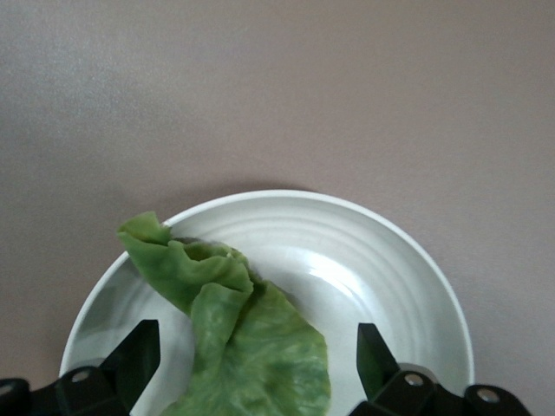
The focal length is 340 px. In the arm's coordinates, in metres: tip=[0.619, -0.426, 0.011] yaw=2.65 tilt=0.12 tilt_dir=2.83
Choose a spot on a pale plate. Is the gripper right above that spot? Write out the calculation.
Pale plate: pixel (348, 268)
Going straight down, the gripper lands at: (259, 338)
Error right in the picture: about 0.047 m
Error up in the picture: about 0.032 m
Picture right, in the arm's axes = (cos(yaw), sin(yaw)) = (cos(2.65), sin(2.65)) = (-0.882, 0.472)
Picture up, in the arm's axes = (-sin(yaw), cos(yaw)) = (-0.472, -0.882)
Move = error right * picture right + error up * picture up = 0.047 * (-0.882, 0.472) + 0.032 * (-0.472, -0.882) = (-0.057, -0.006) m
New position = tip + move = (0.619, -0.426) + (-0.057, -0.006) = (0.562, -0.432) m
Length of the move = sqrt((-0.057)^2 + (-0.006)^2) = 0.057 m
Lined up (within 0.02 m)? 0.057 >= 0.02, so no
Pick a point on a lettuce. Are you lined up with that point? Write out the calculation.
Lettuce: pixel (261, 359)
Going straight down, the gripper lands at: (259, 338)
Error right in the picture: about 0.001 m
Error up in the picture: about -0.012 m
Picture right, in the arm's axes = (cos(yaw), sin(yaw)) = (cos(2.65), sin(2.65)) = (-0.882, 0.472)
Picture up, in the arm's axes = (-sin(yaw), cos(yaw)) = (-0.472, -0.882)
Move = error right * picture right + error up * picture up = 0.001 * (-0.882, 0.472) + (-0.012) * (-0.472, -0.882) = (0.005, 0.011) m
New position = tip + move = (0.619, -0.426) + (0.005, 0.011) = (0.624, -0.415) m
Length of the move = sqrt(0.005^2 + 0.011^2) = 0.012 m
Lined up (within 0.02 m)? 0.012 < 0.02, so yes
